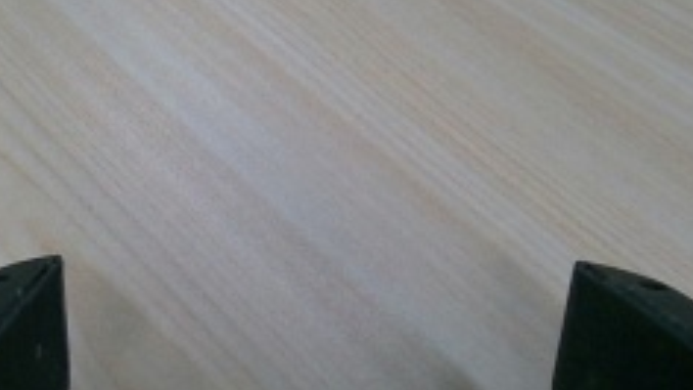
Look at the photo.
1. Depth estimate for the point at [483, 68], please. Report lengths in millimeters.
161
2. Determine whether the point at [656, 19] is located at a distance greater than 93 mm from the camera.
yes
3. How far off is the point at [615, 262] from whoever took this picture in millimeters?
139
